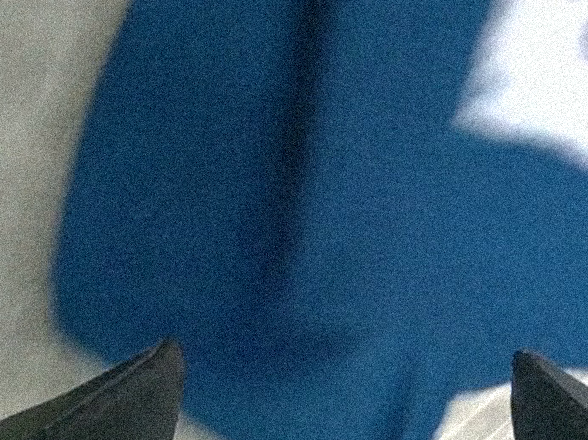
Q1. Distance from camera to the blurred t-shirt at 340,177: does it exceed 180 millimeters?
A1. yes

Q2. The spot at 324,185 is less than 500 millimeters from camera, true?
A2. yes

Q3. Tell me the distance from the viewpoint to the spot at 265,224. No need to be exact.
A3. Approximately 243 millimeters.

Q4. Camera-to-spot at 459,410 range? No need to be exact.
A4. The spot at 459,410 sits about 346 millimeters away.

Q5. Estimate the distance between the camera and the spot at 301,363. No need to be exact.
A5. 264 millimeters, roughly.

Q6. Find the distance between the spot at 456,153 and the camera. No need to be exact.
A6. Somewhere near 270 millimeters.

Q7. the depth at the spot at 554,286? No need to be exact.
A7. 330 millimeters.

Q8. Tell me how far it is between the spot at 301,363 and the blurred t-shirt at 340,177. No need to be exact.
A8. Around 75 millimeters, point to point.

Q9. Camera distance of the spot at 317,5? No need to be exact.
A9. That's 216 millimeters.

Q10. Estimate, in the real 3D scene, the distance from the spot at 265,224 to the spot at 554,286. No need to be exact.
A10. Somewhere around 172 millimeters.

